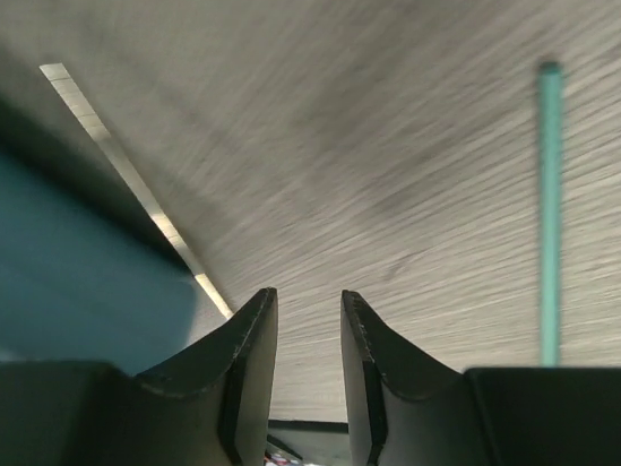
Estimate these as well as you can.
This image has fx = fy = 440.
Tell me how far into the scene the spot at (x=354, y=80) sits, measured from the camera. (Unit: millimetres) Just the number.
115
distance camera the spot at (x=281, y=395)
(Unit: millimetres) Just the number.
381
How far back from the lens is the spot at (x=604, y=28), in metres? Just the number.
0.085
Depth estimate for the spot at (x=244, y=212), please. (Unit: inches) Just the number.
7.1
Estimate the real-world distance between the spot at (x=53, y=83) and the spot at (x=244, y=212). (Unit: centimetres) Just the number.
8.3
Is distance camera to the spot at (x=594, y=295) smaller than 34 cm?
yes
